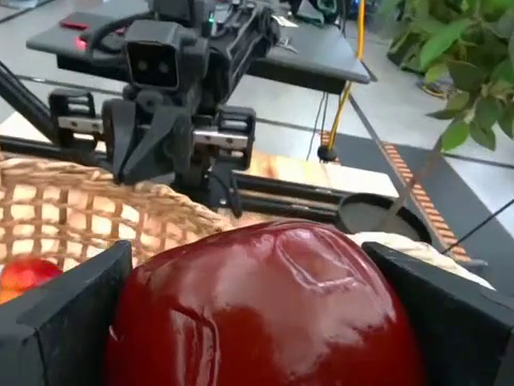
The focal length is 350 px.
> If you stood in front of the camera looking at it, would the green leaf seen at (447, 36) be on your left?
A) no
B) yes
B)
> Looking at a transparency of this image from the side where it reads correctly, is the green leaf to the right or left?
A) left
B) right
B)
